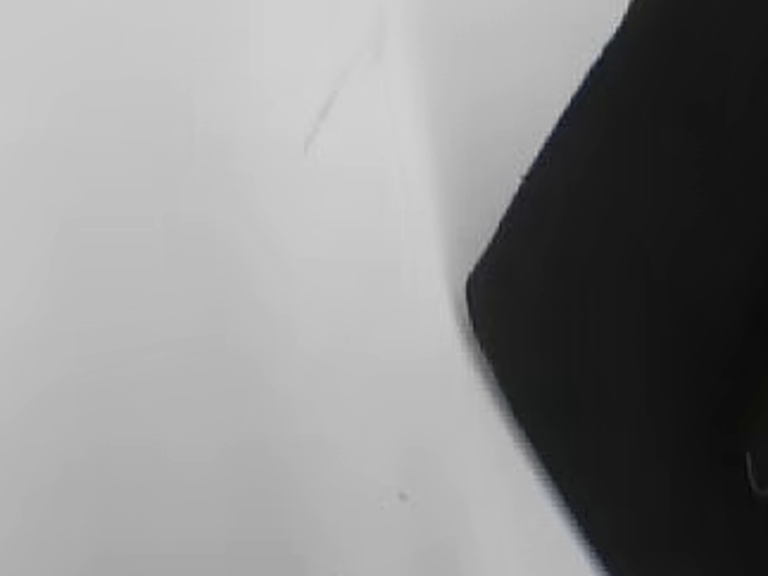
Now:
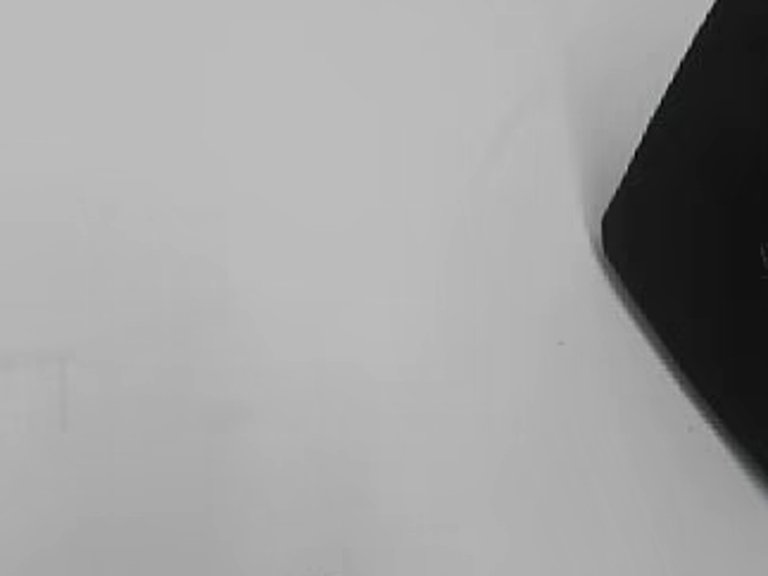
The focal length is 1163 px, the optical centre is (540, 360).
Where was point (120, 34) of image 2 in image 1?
out of view
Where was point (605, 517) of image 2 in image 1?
out of view
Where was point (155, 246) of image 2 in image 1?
out of view
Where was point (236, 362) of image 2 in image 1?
out of view
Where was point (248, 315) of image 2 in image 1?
out of view
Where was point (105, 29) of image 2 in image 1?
out of view
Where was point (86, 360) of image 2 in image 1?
out of view
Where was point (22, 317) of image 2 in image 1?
out of view
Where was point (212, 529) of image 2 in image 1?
out of view
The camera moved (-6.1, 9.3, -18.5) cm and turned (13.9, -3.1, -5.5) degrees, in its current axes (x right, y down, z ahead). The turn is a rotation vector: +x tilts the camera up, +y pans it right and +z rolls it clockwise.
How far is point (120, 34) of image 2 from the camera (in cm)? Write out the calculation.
Match in image 1: out of view, so can't triangulate
Estimated depth ~ 50.4 cm
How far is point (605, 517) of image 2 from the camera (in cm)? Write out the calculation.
Match in image 1: out of view, so can't triangulate
Estimated depth ~ 38.1 cm
